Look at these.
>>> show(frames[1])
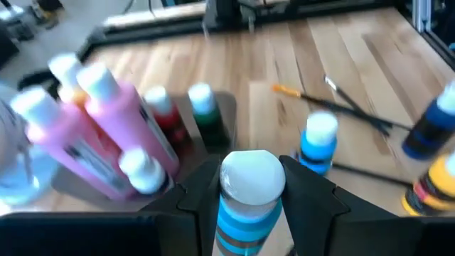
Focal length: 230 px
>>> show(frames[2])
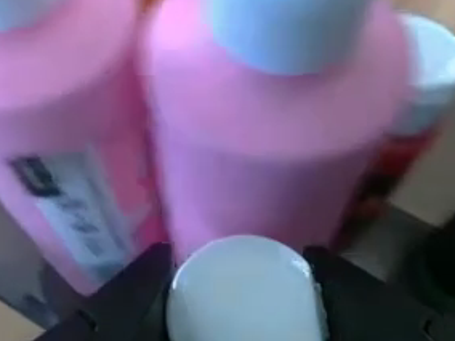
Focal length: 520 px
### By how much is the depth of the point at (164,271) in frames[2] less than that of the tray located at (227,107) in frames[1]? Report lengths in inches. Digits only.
7.3

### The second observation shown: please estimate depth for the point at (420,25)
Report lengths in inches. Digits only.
5.8

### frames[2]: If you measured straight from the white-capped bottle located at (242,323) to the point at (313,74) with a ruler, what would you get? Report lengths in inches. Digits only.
1.6

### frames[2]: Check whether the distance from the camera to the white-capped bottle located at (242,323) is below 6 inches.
Yes

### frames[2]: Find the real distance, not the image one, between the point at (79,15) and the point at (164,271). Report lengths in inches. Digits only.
1.9

